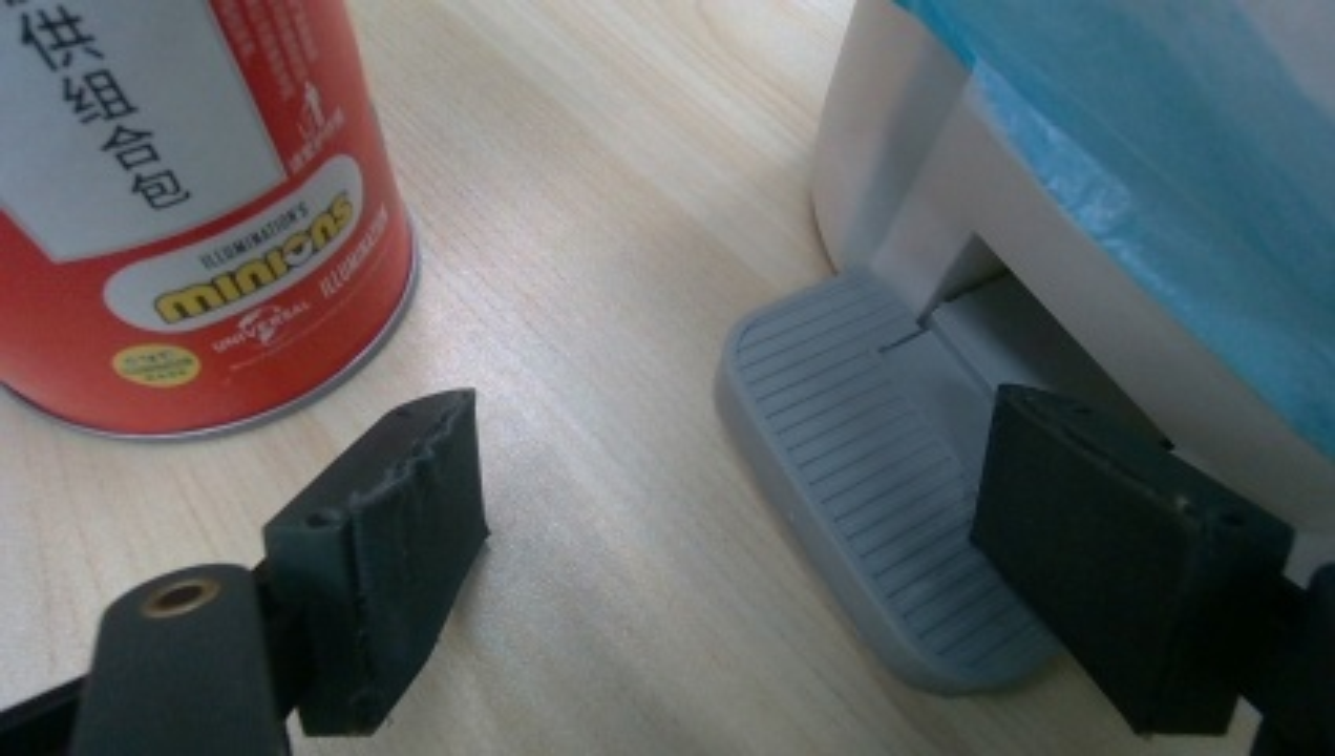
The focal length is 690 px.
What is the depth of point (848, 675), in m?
0.103
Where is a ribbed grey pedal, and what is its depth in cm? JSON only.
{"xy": [854, 407], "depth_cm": 11.6}
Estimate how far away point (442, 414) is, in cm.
8.2
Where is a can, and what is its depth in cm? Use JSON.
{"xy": [209, 256], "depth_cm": 8.4}
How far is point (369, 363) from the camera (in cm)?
12.0
